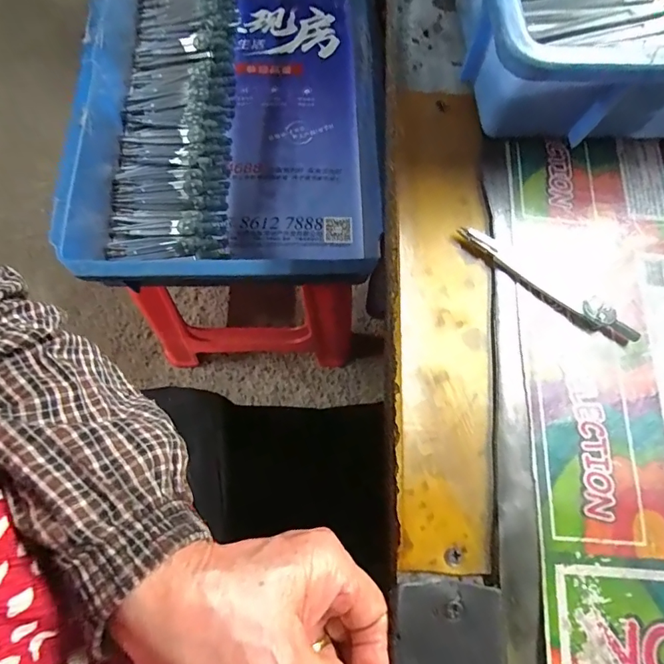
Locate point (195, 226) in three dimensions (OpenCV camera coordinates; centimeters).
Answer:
(-12.7, -9.9, 40.7)

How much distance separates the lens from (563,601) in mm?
225

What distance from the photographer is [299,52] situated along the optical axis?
0.507 metres

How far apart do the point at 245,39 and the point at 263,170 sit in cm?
18.1

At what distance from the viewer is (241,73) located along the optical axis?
1.599 feet

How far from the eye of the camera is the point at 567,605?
0.225 meters

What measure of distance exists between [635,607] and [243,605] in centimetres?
18.5

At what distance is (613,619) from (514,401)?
4.09 inches

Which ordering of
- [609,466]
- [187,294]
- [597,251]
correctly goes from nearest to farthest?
[609,466], [597,251], [187,294]

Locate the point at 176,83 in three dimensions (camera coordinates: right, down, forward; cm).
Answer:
(-16.5, -26.4, 45.3)

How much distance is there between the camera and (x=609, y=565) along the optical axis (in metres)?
0.232

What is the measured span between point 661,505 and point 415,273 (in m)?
0.170

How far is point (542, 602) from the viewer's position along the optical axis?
22.4cm

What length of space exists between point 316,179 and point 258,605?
0.386 m

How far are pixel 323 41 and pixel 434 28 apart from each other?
0.249m

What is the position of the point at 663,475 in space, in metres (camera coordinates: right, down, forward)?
(0.170, 0.072, 0.246)

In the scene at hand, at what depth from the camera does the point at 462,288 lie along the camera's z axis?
26.8cm

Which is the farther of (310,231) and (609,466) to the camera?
(310,231)

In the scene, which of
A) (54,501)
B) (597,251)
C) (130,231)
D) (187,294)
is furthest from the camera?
(187,294)

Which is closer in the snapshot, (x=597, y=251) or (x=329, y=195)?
(x=597, y=251)

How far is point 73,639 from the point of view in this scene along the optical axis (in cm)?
20.3

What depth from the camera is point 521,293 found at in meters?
0.268

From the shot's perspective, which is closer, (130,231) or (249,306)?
(130,231)
